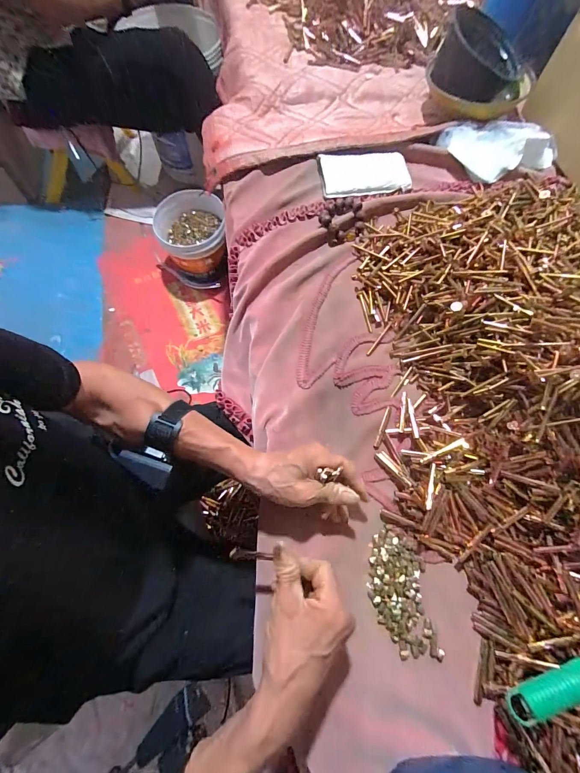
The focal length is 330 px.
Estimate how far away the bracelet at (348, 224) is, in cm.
56.2
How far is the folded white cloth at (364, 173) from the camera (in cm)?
60.6
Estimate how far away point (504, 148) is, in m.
0.595
